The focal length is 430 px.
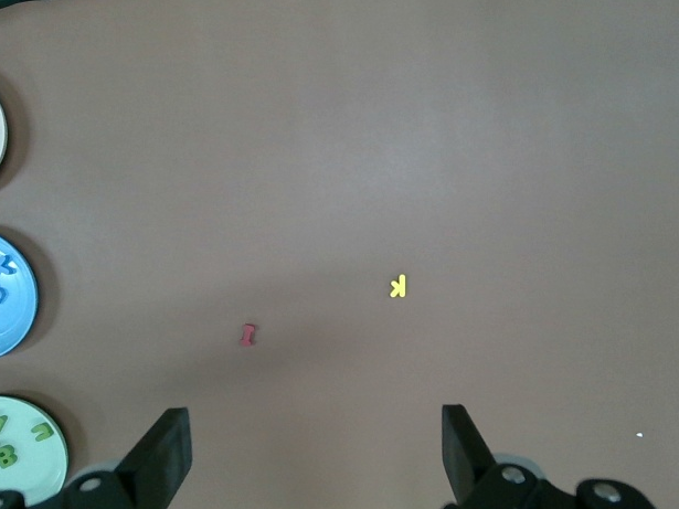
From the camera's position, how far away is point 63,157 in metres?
0.613

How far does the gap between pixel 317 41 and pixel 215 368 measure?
0.497 m

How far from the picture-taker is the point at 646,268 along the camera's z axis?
2.037 feet

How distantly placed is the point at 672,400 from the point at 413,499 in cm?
43.1

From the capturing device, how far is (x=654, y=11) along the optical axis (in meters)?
0.573

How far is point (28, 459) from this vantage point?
638 mm

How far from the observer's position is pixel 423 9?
0.578m

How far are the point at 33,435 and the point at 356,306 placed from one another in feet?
1.687

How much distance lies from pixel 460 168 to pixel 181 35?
16.92 inches

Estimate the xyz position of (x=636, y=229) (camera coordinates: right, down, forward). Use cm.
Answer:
(43.5, -3.7, 61.4)

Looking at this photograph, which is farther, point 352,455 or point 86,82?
point 352,455

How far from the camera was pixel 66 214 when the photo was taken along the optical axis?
24.54 inches

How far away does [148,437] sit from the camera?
0.413 ft

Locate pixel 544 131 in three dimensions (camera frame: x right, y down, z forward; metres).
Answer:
(0.291, -0.174, 0.597)

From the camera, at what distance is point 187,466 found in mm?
146

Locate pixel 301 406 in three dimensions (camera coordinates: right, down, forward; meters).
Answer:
(-0.058, 0.234, 0.656)

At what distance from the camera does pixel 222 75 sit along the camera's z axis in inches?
23.39

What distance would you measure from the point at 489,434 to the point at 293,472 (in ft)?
1.027

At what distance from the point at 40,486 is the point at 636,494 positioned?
31.79 inches
